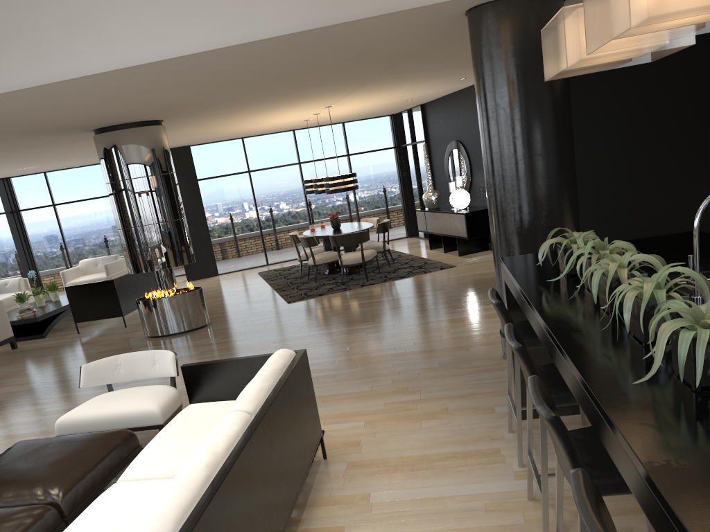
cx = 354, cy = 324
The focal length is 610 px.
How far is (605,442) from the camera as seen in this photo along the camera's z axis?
1.61 meters

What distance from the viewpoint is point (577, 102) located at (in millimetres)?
7980

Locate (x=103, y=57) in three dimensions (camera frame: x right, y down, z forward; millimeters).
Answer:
(-1836, -1956, 4472)

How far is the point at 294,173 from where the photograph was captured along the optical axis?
13234 millimetres

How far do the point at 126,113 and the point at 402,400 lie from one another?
4582 millimetres

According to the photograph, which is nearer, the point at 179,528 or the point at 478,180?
the point at 179,528

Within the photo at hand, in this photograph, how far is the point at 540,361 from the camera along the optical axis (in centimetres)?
390

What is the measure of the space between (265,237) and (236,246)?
66 centimetres

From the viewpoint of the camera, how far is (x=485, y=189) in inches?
408

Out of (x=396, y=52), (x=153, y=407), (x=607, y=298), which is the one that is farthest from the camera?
(x=396, y=52)

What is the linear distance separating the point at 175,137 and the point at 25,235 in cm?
504

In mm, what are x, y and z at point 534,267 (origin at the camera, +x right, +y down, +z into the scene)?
(1011, -324, 3438)

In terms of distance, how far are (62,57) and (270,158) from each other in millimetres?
8690

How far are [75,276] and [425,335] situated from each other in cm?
882

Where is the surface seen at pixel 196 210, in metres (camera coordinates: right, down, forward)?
(-3.31, -2.39, 12.77)

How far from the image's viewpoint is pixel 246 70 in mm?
5378

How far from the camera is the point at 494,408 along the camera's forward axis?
4.28 meters

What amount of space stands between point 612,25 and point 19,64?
14.1ft

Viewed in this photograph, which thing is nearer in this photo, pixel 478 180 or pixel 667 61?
pixel 667 61

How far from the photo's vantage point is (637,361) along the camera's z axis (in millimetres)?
1856

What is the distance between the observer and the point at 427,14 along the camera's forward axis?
4.40 meters

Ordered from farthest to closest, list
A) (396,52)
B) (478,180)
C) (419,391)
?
(478,180), (396,52), (419,391)

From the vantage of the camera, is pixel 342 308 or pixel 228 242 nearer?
pixel 342 308
